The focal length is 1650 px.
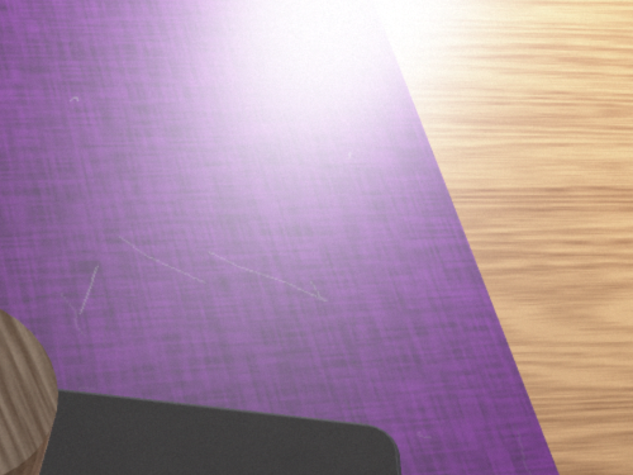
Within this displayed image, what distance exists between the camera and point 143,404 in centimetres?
48.6

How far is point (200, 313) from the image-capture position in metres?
0.524

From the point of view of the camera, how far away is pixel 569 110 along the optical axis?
63.6cm

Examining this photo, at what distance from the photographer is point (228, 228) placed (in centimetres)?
55.0

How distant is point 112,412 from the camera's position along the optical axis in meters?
0.482

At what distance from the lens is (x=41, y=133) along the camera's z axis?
21.80 inches

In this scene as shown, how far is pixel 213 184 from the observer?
22.07 inches
